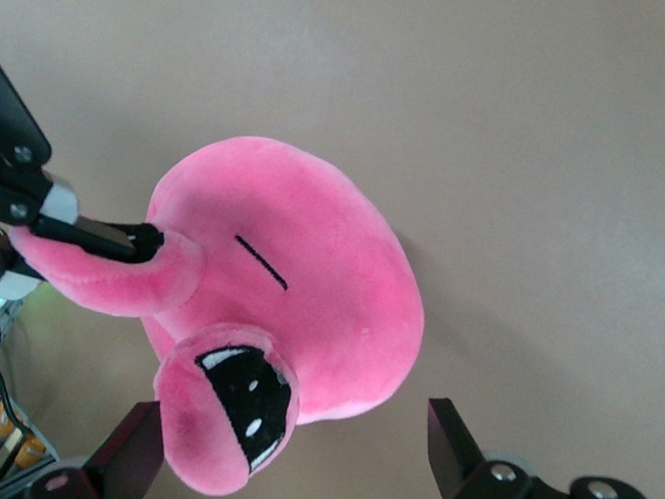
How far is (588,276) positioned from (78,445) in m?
0.85

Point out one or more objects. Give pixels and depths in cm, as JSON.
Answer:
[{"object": "free stalk eye", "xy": [235, 409], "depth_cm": 18.1}]

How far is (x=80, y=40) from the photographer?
756mm

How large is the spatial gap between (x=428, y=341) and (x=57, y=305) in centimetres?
64.3

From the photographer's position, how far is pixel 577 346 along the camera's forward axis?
21.04 inches

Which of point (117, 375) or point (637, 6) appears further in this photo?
point (117, 375)

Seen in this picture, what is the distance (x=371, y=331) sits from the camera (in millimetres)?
227

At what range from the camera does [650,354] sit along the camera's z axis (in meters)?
0.51

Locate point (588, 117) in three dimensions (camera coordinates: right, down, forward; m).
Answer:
(0.296, -0.153, 0.521)

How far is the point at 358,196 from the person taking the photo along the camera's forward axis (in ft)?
0.80

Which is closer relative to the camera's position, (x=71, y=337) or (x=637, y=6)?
(x=637, y=6)

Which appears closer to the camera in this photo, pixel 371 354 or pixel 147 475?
pixel 147 475

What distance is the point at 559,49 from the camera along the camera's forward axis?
528 mm

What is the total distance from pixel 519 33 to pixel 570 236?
251 mm

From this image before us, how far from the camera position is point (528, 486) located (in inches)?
3.98

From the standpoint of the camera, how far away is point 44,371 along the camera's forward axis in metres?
0.81

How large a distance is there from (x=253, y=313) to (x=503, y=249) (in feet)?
1.38

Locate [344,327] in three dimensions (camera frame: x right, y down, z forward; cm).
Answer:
(0.6, 3.9, 22.4)
